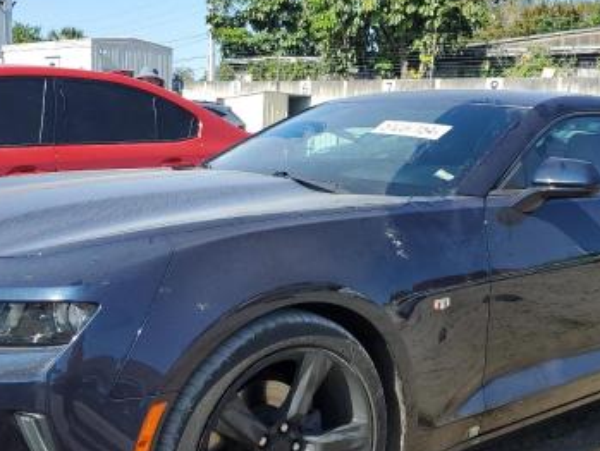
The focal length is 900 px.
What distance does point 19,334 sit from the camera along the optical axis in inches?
85.3

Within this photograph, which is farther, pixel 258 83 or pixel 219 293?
pixel 258 83

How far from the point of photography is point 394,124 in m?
3.54

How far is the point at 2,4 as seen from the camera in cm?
3166

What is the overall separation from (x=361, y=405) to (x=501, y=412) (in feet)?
2.10

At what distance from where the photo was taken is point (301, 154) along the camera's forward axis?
362 cm

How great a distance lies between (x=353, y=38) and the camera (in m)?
25.9

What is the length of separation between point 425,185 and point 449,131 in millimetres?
371

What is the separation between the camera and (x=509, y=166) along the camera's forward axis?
3.18 metres

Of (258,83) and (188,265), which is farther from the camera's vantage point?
(258,83)

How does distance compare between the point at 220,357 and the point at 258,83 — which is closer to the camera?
the point at 220,357

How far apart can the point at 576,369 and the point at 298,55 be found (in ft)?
91.0

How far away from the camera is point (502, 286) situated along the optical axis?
2.94 metres

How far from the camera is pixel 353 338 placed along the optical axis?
2561 mm

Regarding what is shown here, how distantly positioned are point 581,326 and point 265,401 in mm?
1372

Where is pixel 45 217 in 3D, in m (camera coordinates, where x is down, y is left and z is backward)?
(-0.02, 0.73, -2.60)

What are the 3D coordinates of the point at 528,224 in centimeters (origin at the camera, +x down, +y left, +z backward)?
(0, -80, -310)

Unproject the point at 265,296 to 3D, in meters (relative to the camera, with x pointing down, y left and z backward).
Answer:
(0.19, 0.09, -2.36)

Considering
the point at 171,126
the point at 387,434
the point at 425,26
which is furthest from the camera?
the point at 425,26

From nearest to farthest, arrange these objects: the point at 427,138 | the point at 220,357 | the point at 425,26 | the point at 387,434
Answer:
the point at 220,357
the point at 387,434
the point at 427,138
the point at 425,26

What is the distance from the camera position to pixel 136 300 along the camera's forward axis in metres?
2.18

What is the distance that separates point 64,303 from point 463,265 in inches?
50.4

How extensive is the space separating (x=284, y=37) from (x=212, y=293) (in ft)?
97.7
